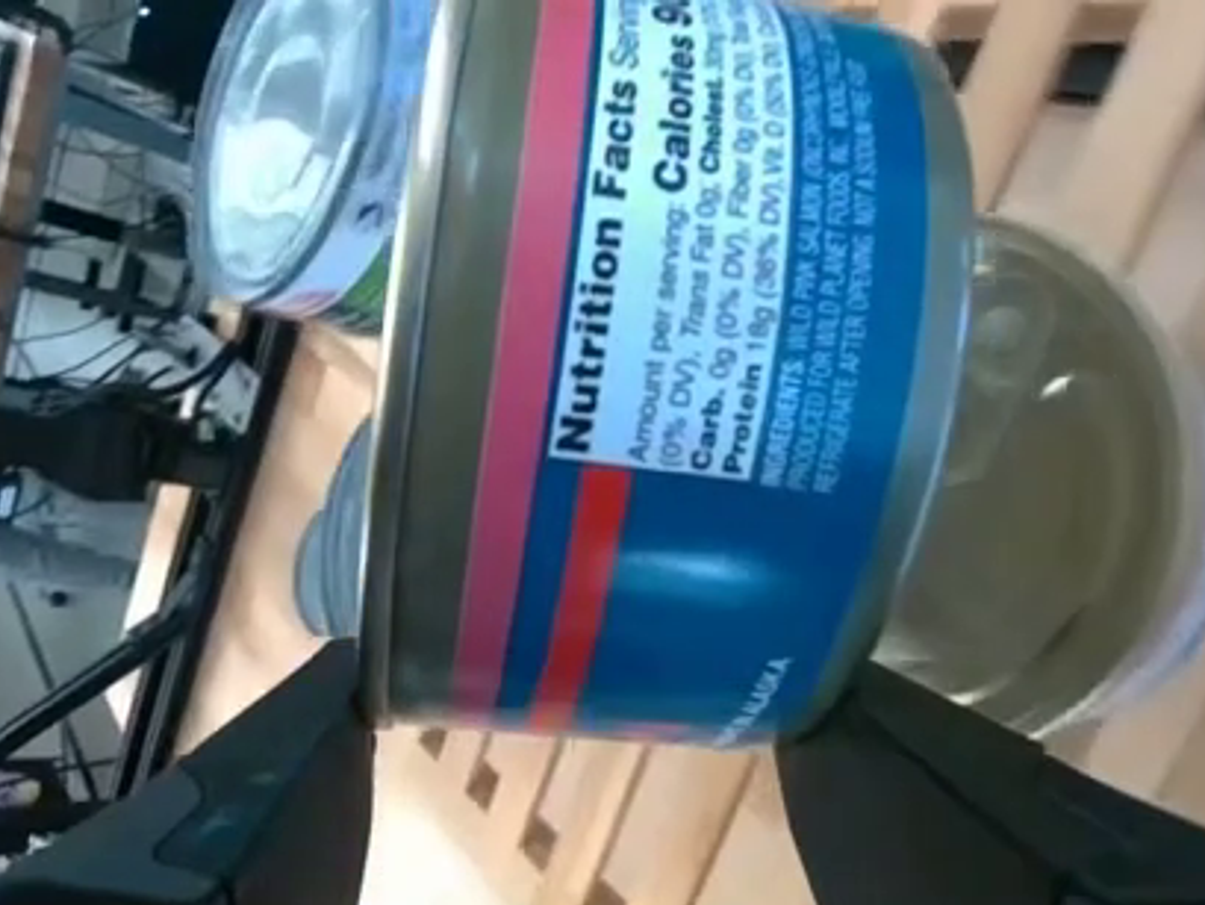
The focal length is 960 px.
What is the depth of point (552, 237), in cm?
7.3
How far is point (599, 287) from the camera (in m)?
0.073
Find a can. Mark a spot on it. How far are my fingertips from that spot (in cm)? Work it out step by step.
Where the fingertips would meet: at (560, 691), depth ≈ 10.9 cm
Can: at (684, 246), depth ≈ 7.3 cm
Forward = object depth − fingertip depth = 7.3 − 10.9 = -3.6 cm
Right of the fingertips ≈ 0.6 cm
Down from the fingertips ≈ -4.0 cm
Straight-line distance = √(forward² + right² + down²) = √((-3.6)² + 0.6² + (-4.0)²) = 5.4 cm
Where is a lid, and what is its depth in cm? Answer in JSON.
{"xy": [290, 92], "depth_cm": 20.5}
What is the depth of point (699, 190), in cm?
7.4
